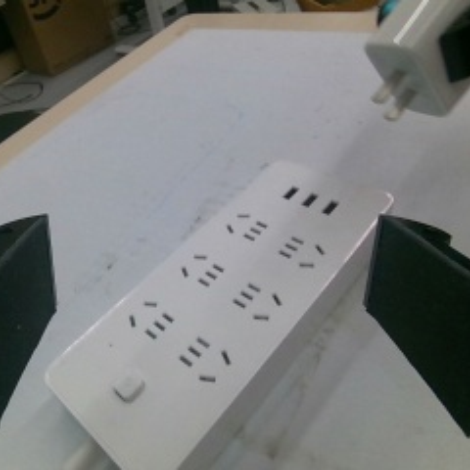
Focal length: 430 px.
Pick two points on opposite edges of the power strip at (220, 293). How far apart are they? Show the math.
Real span ~ 9.1 cm
Endpoints: (179, 249), (286, 365)
Span in pixels = sqrt((286 - 179)**2 + (365 - 249)**2) = 158 px
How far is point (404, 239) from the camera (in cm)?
9.1
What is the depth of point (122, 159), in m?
0.406
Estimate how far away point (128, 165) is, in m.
0.397
